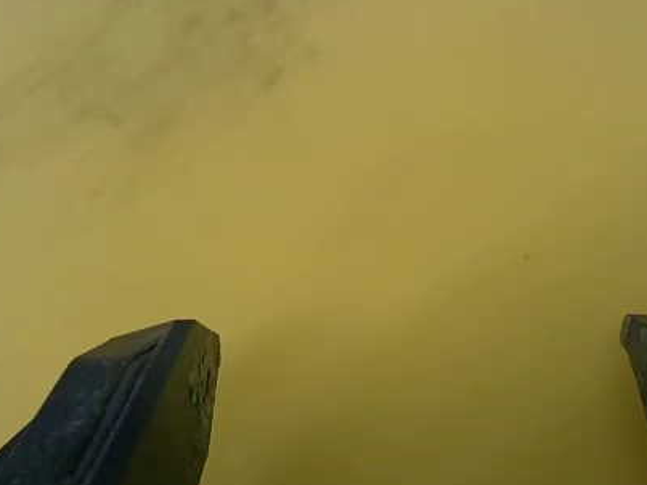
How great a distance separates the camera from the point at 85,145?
16.8cm

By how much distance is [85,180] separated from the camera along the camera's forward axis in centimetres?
16.0

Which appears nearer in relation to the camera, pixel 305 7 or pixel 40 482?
pixel 40 482

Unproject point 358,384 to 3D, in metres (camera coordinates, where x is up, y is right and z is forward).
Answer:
(-0.024, 0.006, 0.105)

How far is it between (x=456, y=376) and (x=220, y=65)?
11.2 centimetres

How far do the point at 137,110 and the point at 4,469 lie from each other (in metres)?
0.12

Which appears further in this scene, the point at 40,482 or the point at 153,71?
the point at 153,71

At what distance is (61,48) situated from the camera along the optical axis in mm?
200

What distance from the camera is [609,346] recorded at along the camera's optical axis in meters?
0.10

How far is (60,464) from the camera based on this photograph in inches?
2.41

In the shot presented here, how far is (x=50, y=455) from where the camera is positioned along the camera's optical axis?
63 millimetres

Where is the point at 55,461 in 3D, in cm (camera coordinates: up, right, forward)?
(-2.2, -2.6, 6.2)

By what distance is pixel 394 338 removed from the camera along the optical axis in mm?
110

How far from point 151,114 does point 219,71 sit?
0.02m

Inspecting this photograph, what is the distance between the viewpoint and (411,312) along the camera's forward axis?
11.3 centimetres

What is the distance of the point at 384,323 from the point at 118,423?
0.188 ft

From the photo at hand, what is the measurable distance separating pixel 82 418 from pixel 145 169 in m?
0.10

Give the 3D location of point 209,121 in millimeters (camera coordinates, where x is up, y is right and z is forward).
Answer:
(30, -29, 165)

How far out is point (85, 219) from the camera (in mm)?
152

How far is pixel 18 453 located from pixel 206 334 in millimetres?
33
